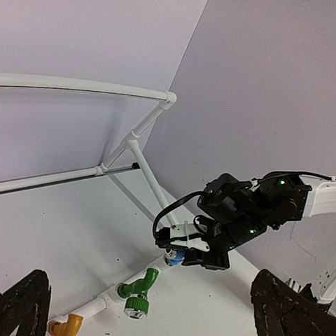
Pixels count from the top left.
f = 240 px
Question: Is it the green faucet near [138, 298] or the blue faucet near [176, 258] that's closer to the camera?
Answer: Closer: the green faucet

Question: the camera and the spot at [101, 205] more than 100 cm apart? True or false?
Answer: False.

